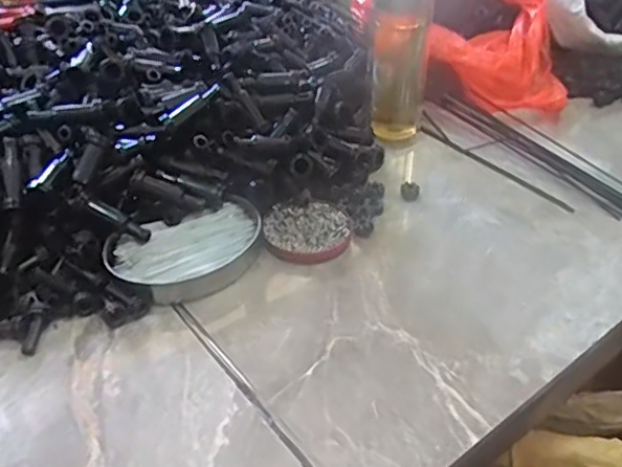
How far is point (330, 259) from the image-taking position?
0.54m

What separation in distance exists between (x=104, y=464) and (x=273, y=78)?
40.9 centimetres

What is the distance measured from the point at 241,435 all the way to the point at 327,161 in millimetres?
307

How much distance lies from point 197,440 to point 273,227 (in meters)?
0.21

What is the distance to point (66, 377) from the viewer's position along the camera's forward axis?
44.3cm

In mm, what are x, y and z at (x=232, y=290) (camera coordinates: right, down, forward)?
(-65, 47, 513)

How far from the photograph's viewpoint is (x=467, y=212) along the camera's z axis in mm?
595

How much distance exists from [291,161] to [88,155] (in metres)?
0.18

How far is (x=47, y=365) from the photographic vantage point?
452 millimetres

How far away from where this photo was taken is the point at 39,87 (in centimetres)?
60.4

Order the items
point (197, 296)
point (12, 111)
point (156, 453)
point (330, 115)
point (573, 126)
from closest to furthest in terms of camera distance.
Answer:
point (156, 453) → point (197, 296) → point (12, 111) → point (330, 115) → point (573, 126)

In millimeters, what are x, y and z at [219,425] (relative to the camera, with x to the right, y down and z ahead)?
(-61, 128, 411)

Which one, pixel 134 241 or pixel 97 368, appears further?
pixel 134 241

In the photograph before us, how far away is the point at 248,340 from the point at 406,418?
0.13m

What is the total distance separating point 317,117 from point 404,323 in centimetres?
26.0

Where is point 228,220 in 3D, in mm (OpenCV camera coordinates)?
(-75, -12, 560)

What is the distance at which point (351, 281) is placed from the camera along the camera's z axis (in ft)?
1.71

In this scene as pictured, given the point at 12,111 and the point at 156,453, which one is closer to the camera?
the point at 156,453

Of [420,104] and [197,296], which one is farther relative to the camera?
[420,104]

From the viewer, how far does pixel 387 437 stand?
40.2cm

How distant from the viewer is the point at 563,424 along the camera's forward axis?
0.58m

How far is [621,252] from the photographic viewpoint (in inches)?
21.48

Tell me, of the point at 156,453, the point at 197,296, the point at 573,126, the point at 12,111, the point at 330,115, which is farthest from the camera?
the point at 573,126
